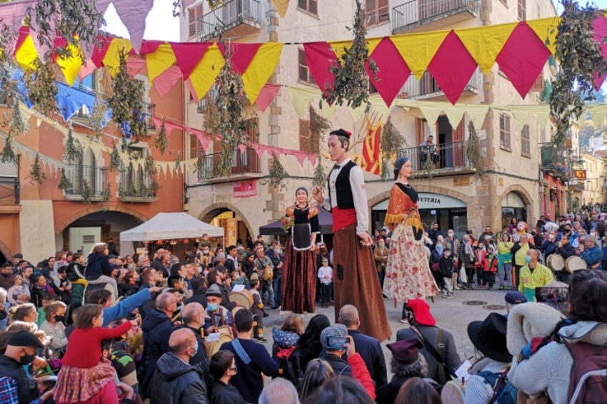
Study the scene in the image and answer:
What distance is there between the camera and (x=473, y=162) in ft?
49.6

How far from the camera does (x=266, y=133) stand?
19.7 m

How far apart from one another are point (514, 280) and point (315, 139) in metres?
7.64

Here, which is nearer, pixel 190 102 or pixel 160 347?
pixel 160 347

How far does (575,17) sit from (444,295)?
7435 mm

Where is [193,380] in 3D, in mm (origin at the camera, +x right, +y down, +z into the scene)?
(-749, 1223, 3260)

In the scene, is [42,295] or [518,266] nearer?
[42,295]

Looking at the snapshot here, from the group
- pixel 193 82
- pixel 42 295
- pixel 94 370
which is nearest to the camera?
pixel 94 370

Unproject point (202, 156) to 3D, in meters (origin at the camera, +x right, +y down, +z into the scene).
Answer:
(-3.49, -1.56, 16.45)

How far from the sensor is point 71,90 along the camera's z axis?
9.50 meters

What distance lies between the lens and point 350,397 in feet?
5.58

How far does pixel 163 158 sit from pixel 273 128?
5728mm

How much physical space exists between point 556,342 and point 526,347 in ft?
0.44

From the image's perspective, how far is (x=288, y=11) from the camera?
19625 mm

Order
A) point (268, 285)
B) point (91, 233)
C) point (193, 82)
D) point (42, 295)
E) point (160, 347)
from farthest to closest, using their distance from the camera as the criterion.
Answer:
1. point (91, 233)
2. point (268, 285)
3. point (42, 295)
4. point (193, 82)
5. point (160, 347)

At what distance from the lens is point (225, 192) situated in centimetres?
2191

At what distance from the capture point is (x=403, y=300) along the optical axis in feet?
22.5

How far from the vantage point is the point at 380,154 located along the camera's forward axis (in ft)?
60.6

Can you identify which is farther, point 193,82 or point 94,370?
point 193,82

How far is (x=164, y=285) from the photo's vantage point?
7996 millimetres

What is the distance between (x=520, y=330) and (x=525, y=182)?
66.8 ft

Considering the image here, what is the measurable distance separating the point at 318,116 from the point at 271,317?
744 cm

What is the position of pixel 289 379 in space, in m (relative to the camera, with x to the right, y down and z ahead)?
(-0.11, 1.39, 3.75)
